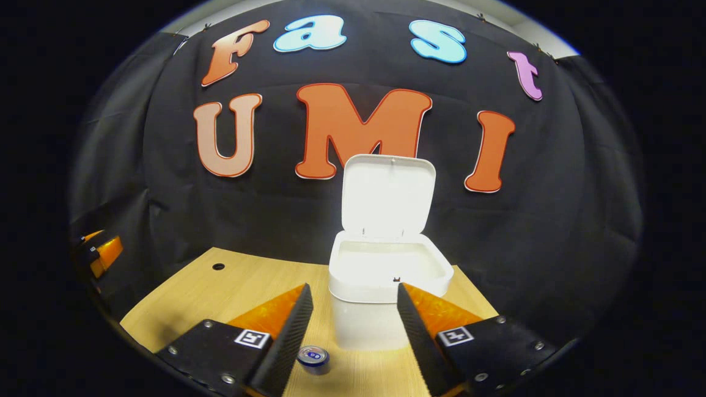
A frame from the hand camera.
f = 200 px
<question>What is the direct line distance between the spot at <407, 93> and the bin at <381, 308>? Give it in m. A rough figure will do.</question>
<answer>0.55m.</answer>
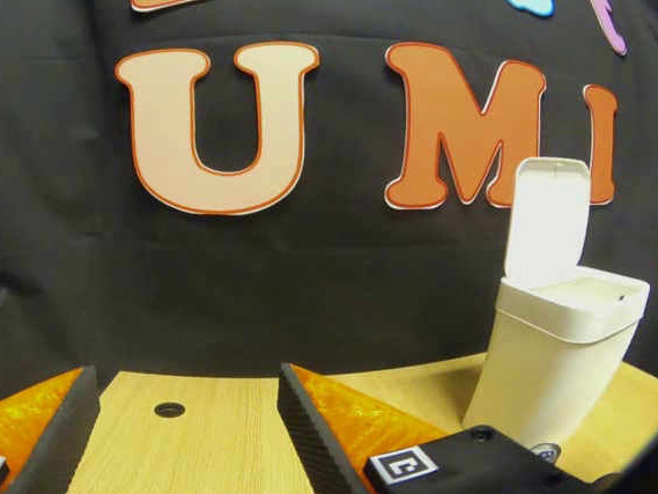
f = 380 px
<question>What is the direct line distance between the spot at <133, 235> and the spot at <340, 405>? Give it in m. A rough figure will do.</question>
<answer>0.55m.</answer>
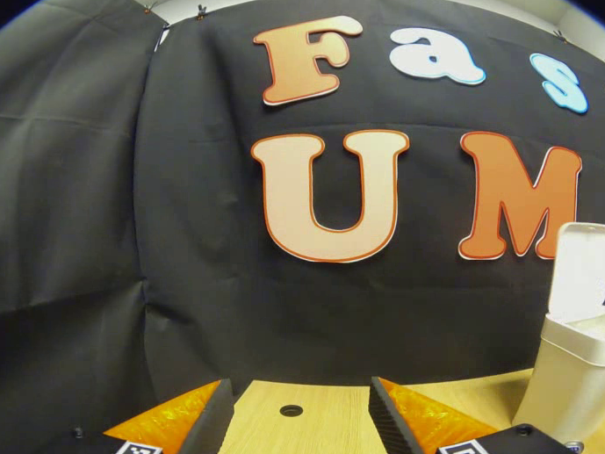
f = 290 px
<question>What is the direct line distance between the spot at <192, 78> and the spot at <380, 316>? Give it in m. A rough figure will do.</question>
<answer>0.84m.</answer>
